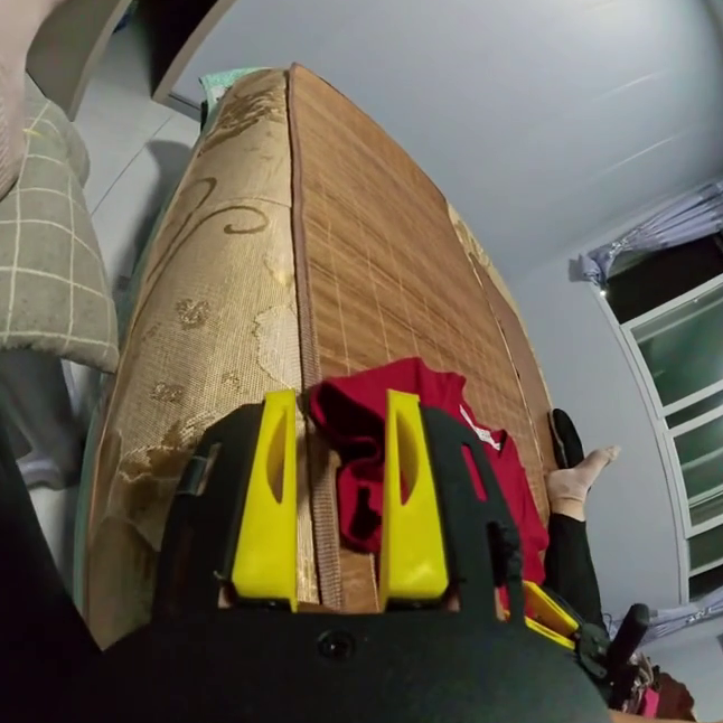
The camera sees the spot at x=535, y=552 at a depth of 18.9 in.
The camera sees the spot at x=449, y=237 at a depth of 39.5 in.
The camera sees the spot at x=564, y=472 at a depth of 31.2 in.
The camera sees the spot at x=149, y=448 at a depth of 6.5 in.
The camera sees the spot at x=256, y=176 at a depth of 12.9 in.
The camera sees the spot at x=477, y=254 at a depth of 53.4 in.
